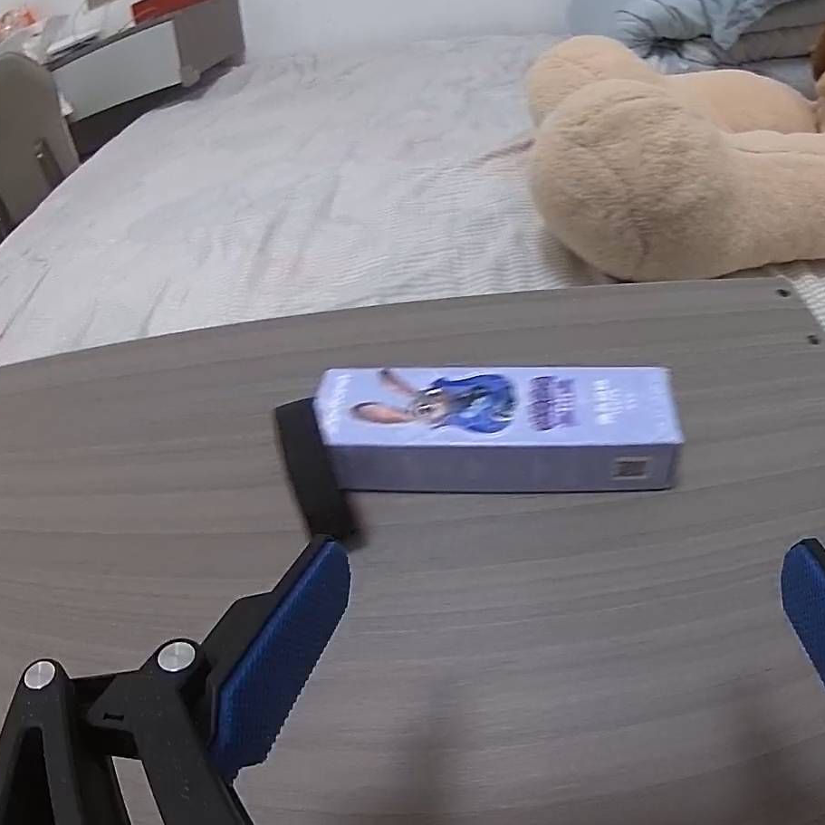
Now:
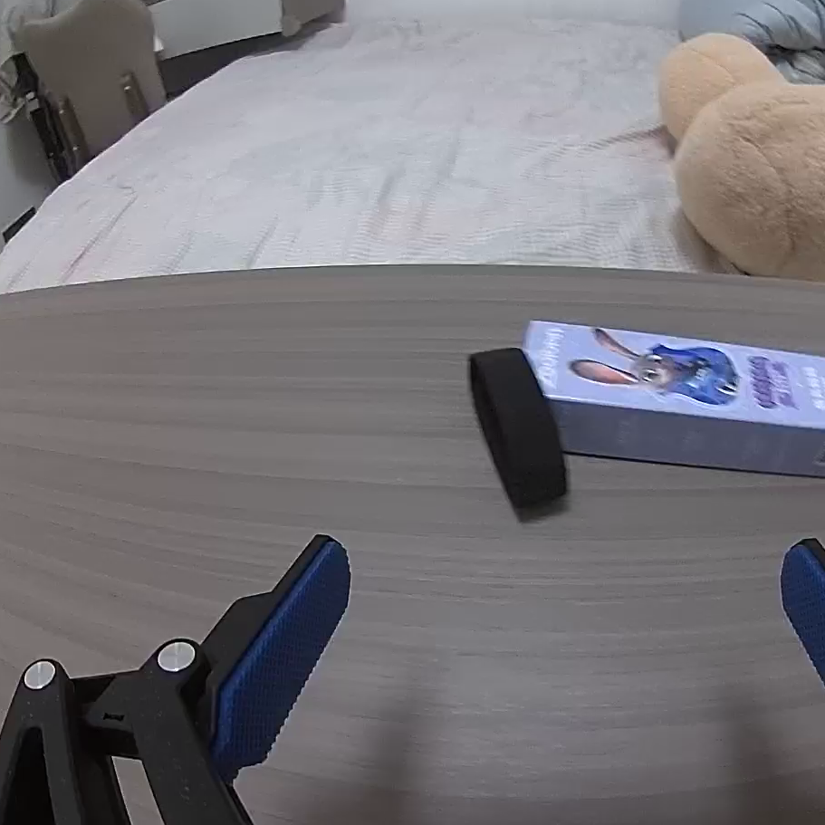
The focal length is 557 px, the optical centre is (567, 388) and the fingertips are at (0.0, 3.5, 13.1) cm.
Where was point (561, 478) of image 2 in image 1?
[354, 517]
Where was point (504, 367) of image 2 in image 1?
[296, 418]
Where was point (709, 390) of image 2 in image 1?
[482, 419]
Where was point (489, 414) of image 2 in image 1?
[289, 463]
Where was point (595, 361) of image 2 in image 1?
[376, 403]
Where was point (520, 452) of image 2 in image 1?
[310, 497]
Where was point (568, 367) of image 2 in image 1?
[350, 412]
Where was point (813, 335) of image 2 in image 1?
[646, 341]
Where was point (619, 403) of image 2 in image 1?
[393, 442]
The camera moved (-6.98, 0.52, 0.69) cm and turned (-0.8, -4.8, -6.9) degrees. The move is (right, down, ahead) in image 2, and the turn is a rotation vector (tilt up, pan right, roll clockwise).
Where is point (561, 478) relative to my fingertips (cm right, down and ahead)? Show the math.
Same point in image 1: (354, 517)
Lens distortion: too large to triangulate
Depth ~ 18.9 cm
Right of the camera = (x - centre x) * depth / focal length = (561 - 567) * 18.9 / 557 = -0.2 cm
Down from the camera = (y - centre y) * depth / focal length = (478 - 388) * 18.9 / 557 = 3.1 cm
From the fingertips = (right, down, depth) - fingertips = (-0.2, 3.1, 18.9) - (0.0, 3.5, 13.1) = (-0.2, -0.4, 5.8) cm
Between the fingers? no
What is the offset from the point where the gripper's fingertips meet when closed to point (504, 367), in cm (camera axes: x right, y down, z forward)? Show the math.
Same point in image 1: (296, 418)
Lens distortion: too large to triangulate
Depth ~ 20.8 cm
Right of the camera = (x - centre x) * depth / focal length = (504 - 567) * 20.8 / 557 = -2.4 cm
Down from the camera = (y - centre y) * depth / focal length = (367 - 388) * 20.8 / 557 = -0.8 cm
From the fingertips = (right, down, depth) - fingertips = (-2.4, -0.8, 20.8) - (0.0, 3.5, 13.1) = (-2.4, -4.3, 7.7) cm
Between the fingers? no
